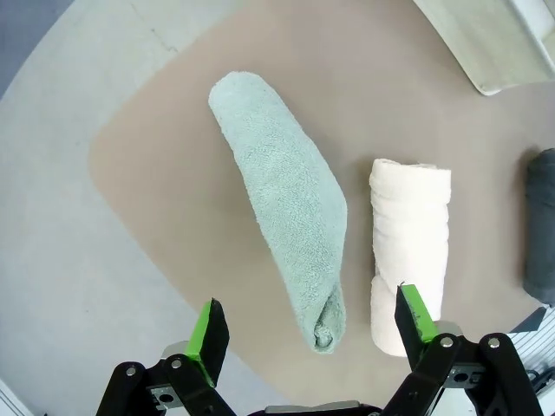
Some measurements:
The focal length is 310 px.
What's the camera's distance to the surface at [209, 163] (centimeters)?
Looks like 34.5 centimeters.

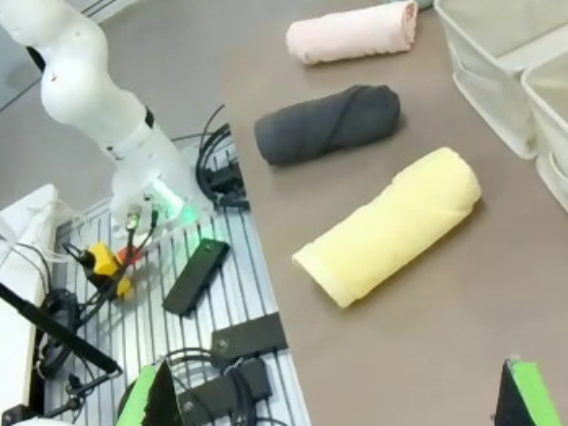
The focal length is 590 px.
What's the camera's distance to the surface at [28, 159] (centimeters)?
Looks like 348.2 centimeters.

